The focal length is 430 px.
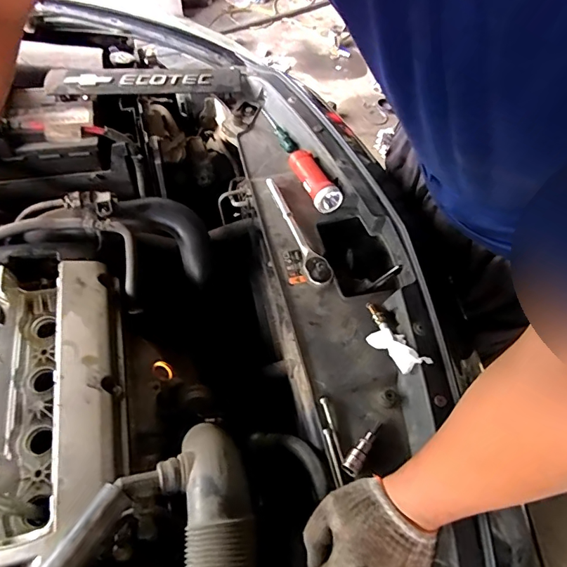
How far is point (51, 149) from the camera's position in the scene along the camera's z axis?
767mm

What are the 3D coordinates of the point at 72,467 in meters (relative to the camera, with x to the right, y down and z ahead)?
(-0.246, 0.215, 0.500)

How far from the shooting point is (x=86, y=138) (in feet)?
2.517

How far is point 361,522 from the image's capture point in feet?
1.342

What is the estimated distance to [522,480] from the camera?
0.296 metres

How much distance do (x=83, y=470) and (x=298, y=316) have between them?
1.045ft

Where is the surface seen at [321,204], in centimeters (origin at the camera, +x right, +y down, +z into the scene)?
(5.9, -12.4, 66.9)

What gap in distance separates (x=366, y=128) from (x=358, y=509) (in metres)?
1.888

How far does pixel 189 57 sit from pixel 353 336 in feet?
2.348

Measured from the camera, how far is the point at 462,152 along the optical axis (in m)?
0.380

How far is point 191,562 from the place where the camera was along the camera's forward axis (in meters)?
0.442

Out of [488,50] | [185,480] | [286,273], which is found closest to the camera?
[488,50]

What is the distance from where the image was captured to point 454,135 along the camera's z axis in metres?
0.363

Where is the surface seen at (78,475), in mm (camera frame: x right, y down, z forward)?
(-238, 223, 497)

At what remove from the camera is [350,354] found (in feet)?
1.829

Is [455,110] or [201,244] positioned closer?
[455,110]

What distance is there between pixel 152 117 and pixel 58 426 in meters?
0.603

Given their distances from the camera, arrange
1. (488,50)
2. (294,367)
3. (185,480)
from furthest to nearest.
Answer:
1. (294,367)
2. (185,480)
3. (488,50)

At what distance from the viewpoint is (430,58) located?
0.940 ft

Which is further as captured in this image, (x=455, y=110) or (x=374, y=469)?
(x=374, y=469)

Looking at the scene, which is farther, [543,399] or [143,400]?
[143,400]

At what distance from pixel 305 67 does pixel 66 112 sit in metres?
1.791

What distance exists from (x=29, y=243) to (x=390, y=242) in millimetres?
549
